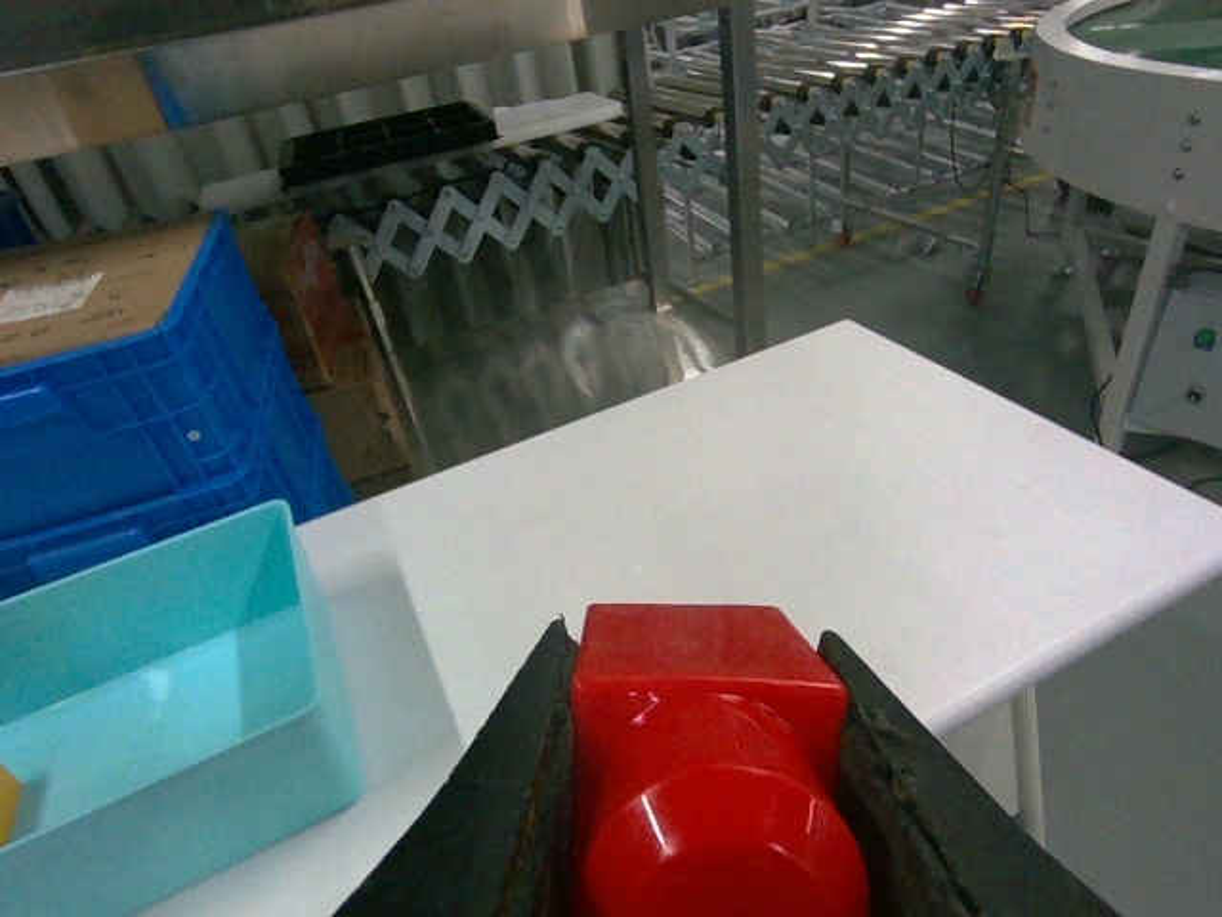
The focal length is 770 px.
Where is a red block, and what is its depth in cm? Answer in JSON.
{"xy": [707, 767], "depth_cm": 7.2}
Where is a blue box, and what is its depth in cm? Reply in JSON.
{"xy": [163, 660], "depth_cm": 62.0}
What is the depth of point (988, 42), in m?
2.029
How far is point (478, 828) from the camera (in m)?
0.066
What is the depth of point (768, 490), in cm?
70.1
